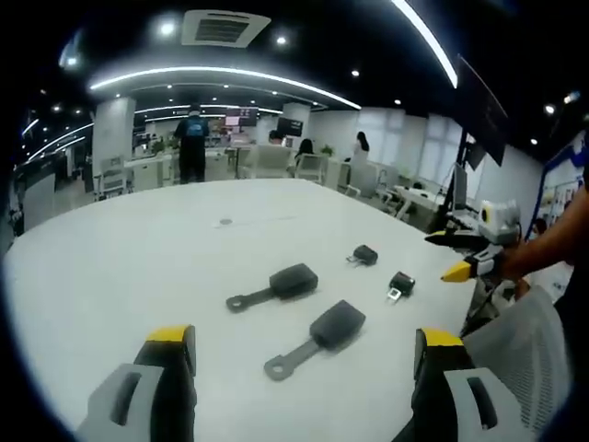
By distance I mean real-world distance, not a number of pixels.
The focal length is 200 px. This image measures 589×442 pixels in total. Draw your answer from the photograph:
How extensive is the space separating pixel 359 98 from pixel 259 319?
5.971 m

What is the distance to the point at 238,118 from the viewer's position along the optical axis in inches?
124.49

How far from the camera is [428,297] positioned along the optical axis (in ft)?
1.143

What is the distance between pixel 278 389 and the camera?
0.170m

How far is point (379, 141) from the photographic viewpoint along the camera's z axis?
445.2cm

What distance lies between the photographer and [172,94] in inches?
126.97

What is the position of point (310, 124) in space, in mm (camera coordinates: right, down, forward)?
(258, -4055, 6172)

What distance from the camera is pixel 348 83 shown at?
376.7cm

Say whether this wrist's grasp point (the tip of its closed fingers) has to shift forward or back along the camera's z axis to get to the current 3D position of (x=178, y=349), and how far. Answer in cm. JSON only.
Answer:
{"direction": "back", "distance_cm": 5.1}

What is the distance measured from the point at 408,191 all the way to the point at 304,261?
6.566 ft

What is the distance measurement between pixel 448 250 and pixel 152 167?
3.303 m

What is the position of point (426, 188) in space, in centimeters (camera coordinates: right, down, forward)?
(262.9, -105.3, 347.4)

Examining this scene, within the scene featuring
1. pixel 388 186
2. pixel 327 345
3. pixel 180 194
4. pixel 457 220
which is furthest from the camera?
pixel 388 186

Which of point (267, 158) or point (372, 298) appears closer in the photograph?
point (372, 298)

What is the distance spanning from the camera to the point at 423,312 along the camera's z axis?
0.307m

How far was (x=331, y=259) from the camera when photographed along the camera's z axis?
0.445 metres

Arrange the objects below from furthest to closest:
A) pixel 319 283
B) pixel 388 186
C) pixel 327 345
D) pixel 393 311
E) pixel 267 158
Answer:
pixel 388 186 > pixel 267 158 > pixel 319 283 > pixel 393 311 > pixel 327 345

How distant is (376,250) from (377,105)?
220.72 inches

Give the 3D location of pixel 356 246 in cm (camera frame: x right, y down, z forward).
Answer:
(14.7, 2.4, 52.5)

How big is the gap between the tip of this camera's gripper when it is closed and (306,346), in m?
0.143

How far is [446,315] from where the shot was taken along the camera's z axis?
0.297 meters

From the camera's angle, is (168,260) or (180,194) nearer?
(168,260)

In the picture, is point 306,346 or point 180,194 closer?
point 306,346

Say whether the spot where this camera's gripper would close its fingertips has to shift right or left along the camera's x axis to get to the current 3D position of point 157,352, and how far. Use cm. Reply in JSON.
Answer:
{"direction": "left", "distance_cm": 6.9}

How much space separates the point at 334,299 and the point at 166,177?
3.082 metres

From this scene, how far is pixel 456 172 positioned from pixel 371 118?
5.072 meters

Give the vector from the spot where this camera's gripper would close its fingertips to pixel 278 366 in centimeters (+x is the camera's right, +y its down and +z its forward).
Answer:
(-3.4, 9.7, 8.2)
